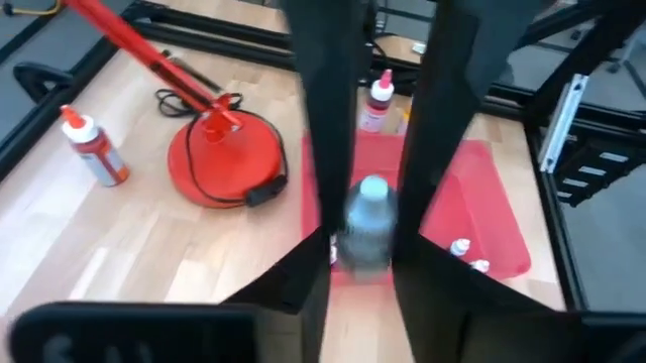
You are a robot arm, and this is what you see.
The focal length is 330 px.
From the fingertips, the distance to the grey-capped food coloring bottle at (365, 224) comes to 2.8 cm.
